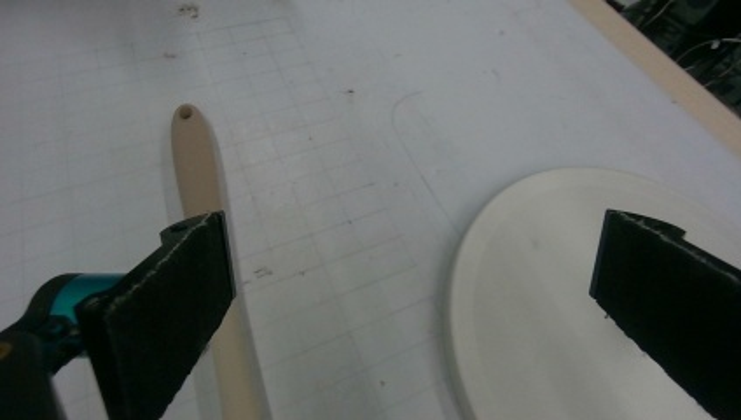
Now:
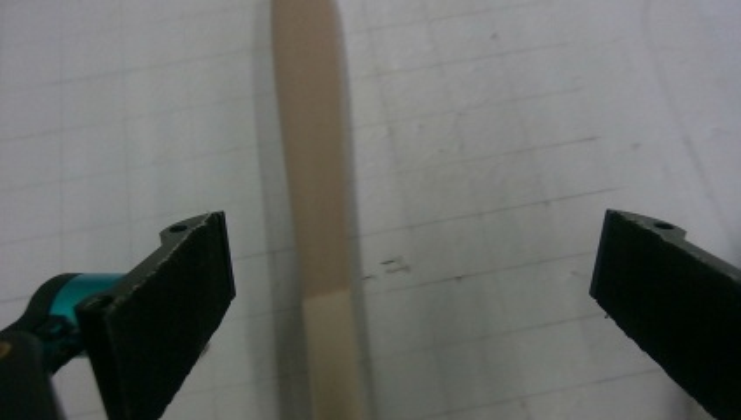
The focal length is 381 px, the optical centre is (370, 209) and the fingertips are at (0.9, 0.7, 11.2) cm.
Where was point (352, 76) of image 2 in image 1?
[226, 170]
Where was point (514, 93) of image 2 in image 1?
[324, 167]
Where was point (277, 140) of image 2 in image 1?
[180, 213]
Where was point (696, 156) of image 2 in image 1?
[429, 185]
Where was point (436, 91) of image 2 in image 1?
[278, 172]
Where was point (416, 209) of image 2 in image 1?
[273, 238]
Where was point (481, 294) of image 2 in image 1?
[317, 280]
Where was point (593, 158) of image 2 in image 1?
[373, 194]
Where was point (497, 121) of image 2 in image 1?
[316, 183]
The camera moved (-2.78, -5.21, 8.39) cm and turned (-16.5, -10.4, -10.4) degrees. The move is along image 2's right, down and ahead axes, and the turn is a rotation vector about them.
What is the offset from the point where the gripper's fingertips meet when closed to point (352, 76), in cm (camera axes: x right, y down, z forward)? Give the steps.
Same point in image 1: (226, 170)
Lens distortion: small
Corrected for the turn = (226, 170) rotated by (16.5, 10.4, 10.4) degrees = (312, 37)
Disparity in x = 312 - 352 = -40 px
Pixels from centre = 312 - 370 = -58 px
Depth = (focal length * move right - pixels from centre * move ahead) / disparity = (381 * (-2.78) - (-58) * 8.39) / (-40) = (-1059.18 - (-486.62)) / (-40) = -572.56 / (-40) = 14.3 cm
Right of the camera = (x - centre x) * depth / focal length = (352 - 370) * 14.3 / 381 = -0.7 cm
Down from the camera = (y - centre y) * depth / focal length = (76 - 209) * 14.3 / 381 = -5.0 cm
Offset = (right, down, depth) - fingertips = (-0.7, -5.0, 14.3) - (0.9, 0.7, 11.2) = (-1.6, -5.7, 3.1) cm
Would the fingertips close on that exact spot? no
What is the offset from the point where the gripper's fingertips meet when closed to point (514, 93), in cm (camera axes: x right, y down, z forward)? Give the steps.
Same point in image 1: (324, 167)
Lens distortion: small
Corrected for the turn = (324, 167) rotated by (16.5, 10.4, 10.4) degrees = (412, 48)
Disparity in x = 412 - 514 = -102 px
Pixels from centre = 412 - 370 = 42 px
Depth = (focal length * move right - pixels from centre * move ahead) / disparity = (381 * (-2.78) - 42 * 8.39) / (-102) = (-1059.18 - 352.38) / (-102) = -1411.56 / (-102) = 13.8 cm
Right of the camera = (x - centre x) * depth / focal length = (514 - 370) * 13.8 / 381 = 5.2 cm
Down from the camera = (y - centre y) * depth / focal length = (93 - 209) * 13.8 / 381 = -4.2 cm
Offset = (right, down, depth) - fingertips = (5.2, -4.2, 13.8) - (0.9, 0.7, 11.2) = (4.3, -4.9, 2.6) cm
Would the fingertips close on that exact spot? no
